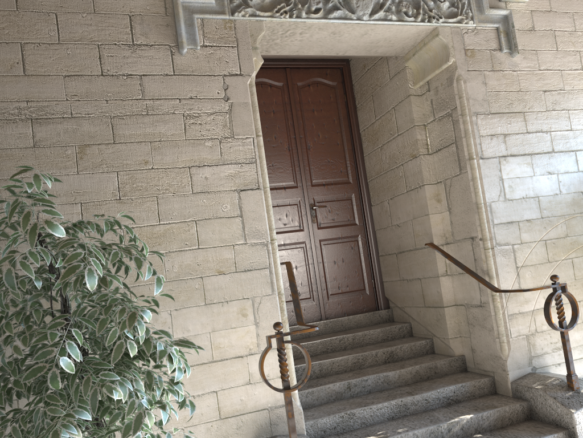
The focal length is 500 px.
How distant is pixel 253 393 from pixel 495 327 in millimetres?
1513

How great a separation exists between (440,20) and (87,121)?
2099 mm

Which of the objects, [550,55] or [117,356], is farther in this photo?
[550,55]

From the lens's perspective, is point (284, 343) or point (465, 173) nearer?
point (284, 343)

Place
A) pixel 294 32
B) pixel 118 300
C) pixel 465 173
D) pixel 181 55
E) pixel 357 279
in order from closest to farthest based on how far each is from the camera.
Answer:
1. pixel 118 300
2. pixel 181 55
3. pixel 294 32
4. pixel 465 173
5. pixel 357 279

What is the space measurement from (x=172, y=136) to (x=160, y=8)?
654mm

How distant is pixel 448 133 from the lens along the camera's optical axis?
3195 mm

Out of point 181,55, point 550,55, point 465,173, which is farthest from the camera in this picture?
point 550,55

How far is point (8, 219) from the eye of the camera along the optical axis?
144 centimetres

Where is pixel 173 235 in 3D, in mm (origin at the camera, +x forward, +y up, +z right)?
(2423, 32, -565)

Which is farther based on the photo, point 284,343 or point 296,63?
point 296,63

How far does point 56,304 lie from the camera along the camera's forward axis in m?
2.23

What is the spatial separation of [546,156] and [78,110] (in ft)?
8.99

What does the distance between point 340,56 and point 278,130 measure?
73cm

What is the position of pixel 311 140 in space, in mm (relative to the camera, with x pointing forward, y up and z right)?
(4014, 810, 161)

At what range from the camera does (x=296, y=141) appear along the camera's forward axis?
396 centimetres

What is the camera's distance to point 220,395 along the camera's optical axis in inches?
94.9

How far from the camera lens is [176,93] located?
8.21 feet

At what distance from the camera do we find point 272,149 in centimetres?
391

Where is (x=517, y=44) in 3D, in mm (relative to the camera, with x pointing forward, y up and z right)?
(3152, 1234, 1414)

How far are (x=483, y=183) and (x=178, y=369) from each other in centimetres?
217

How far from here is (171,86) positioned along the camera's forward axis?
2498mm

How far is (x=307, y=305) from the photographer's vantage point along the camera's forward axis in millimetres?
3851
